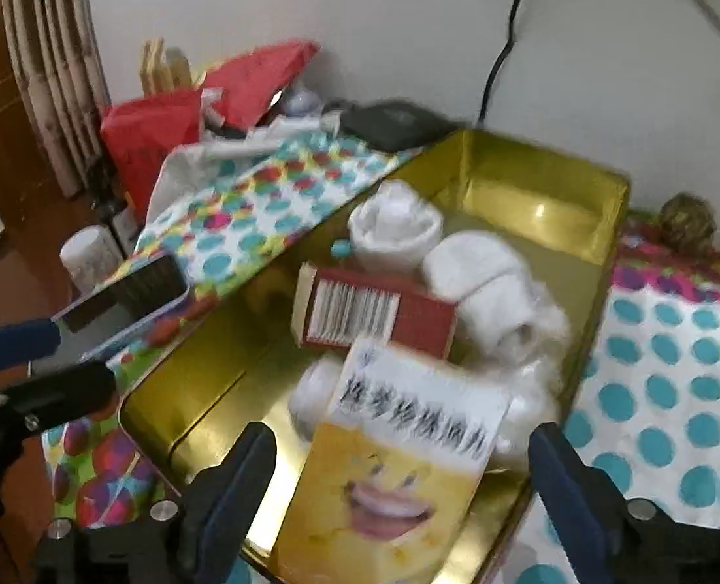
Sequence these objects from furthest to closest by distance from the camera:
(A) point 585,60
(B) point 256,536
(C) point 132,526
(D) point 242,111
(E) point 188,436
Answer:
(D) point 242,111 → (A) point 585,60 → (E) point 188,436 → (B) point 256,536 → (C) point 132,526

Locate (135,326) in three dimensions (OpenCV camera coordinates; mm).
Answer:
(-152, 20, 241)

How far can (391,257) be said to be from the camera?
0.663ft

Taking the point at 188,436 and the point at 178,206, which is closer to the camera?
the point at 188,436

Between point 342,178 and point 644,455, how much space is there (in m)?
0.330

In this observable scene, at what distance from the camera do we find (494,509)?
145mm

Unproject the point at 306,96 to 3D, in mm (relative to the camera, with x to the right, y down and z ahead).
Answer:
(-84, -290, 544)

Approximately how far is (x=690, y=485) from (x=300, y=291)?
210mm

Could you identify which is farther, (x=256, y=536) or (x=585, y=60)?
(x=585, y=60)

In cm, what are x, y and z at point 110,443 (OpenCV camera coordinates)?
(-14.6, 8.2, 18.7)

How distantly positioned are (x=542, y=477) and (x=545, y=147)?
0.919 ft

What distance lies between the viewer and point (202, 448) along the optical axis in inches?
7.10

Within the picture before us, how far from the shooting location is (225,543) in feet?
0.229

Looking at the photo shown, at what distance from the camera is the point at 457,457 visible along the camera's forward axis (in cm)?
10.4

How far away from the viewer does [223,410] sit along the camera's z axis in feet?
0.640

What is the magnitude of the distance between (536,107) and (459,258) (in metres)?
0.288

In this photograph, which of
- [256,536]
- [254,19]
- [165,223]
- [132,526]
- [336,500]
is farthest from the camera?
[254,19]

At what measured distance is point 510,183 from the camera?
0.328 meters

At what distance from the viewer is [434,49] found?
1.346ft

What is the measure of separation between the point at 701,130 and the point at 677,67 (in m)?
0.060

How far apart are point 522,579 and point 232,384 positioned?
0.170 m

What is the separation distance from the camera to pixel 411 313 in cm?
15.1

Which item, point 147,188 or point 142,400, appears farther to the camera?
point 147,188
